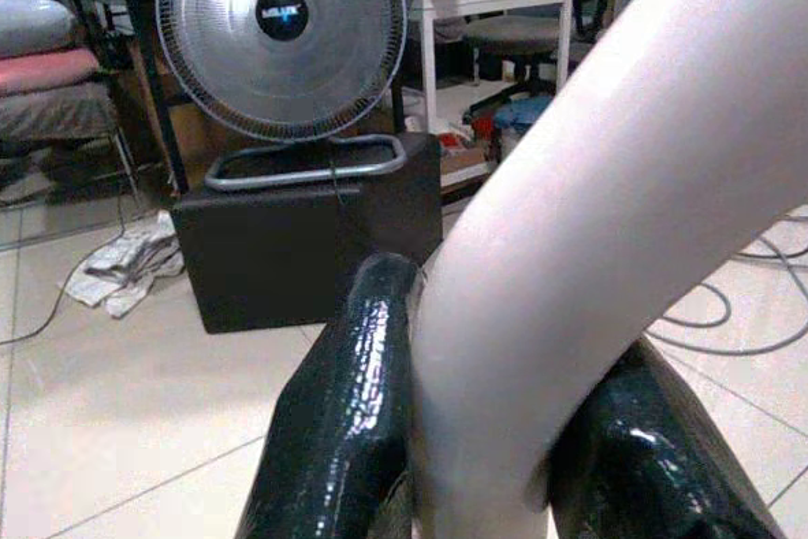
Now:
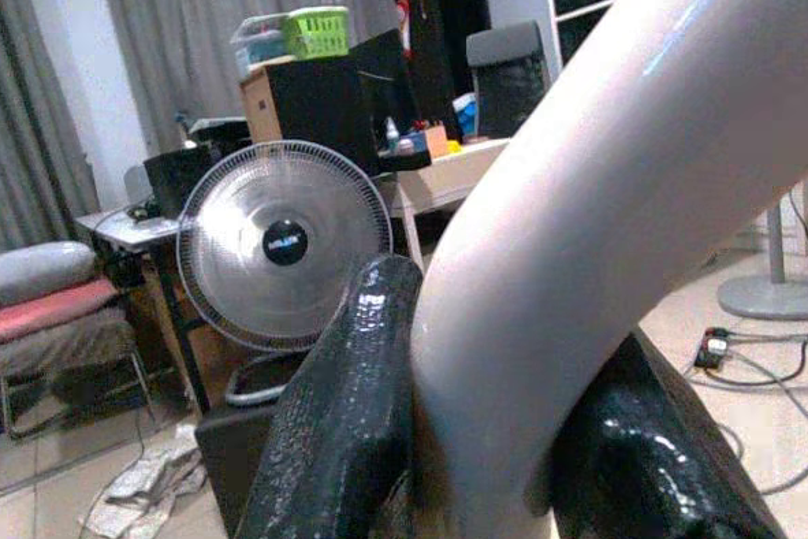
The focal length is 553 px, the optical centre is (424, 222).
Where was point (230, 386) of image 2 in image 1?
[211, 171]
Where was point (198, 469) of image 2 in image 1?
[177, 256]
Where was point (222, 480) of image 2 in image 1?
[197, 263]
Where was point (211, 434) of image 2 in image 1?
[188, 214]
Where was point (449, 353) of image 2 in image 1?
moved
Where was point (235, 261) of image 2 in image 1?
[224, 30]
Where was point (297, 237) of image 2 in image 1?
[296, 8]
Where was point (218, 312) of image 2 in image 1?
[203, 88]
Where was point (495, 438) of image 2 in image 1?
moved
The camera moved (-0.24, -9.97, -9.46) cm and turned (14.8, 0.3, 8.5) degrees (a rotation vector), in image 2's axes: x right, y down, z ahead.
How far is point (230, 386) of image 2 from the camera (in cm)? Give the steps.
In image 1: (211, 171)
Lens distortion: small
Corrected for the turn = (211, 171) rotated by (-14.8, -0.3, -8.5) degrees = (209, 348)
Parallax in y = 348 - 386 = -38 px
Pixels from centre = 348 - 222 = 126 px
Depth = (focal length * move down - pixels from centre * move ahead) / parallax = (553 * (-9.97) - 126 * (-9.46)) / (-38) = (-5513.41 - (-1191.96)) / (-38) = -4321.45 / (-38) = 113.7 cm
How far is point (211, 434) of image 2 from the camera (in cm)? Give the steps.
In image 1: (188, 214)
Lens distortion: small
Corrected for the turn = (188, 214) rotated by (-14.8, -0.3, -8.5) degrees = (188, 397)
Parallax in y = 397 - 434 = -37 px
Pixels from centre = 397 - 222 = 175 px
Depth = (focal length * move down - pixels from centre * move ahead) / parallax = (553 * (-9.97) - 175 * (-9.46)) / (-37) = (-5513.41 - (-1655.5)) / (-37) = -3857.91 / (-37) = 104.3 cm
